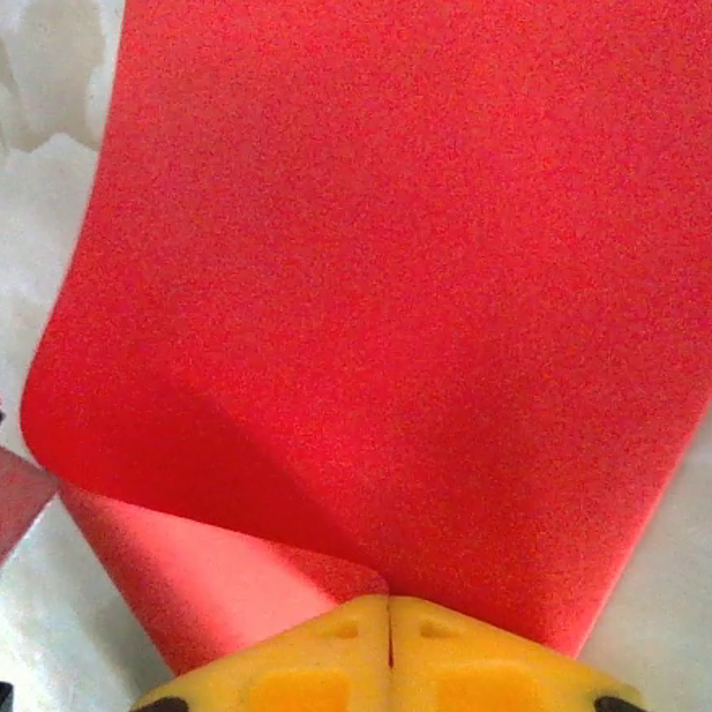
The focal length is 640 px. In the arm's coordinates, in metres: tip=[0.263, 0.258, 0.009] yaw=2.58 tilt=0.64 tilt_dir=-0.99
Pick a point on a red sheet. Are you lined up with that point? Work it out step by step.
Red sheet: at (425, 265)
Spot straight below the gripper: (391, 628)
Error right in the picture ≈ 0.006 m
Error up in the picture ≈ 0.052 m
Picture right, in the arm's axes = (cos(yaw), sin(yaw)) = (cos(2.58), sin(2.58)) = (-0.846, 0.533)
Picture up, in the arm's axes = (-sin(yaw), cos(yaw)) = (-0.533, -0.846)
Move = error right × picture right + error up × picture up = 0.006 × (-0.846, 0.533) + 0.052 × (-0.533, -0.846) = (-0.033, -0.041) m
Target = tip + move = (0.263, 0.258) + (-0.033, -0.041) = (0.230, 0.217) m
Distance to move = √((-0.033)² + (-0.041)²) = 0.053 m
Lined up (within 0.02 m)? 0.053 ≥ 0.02, so no
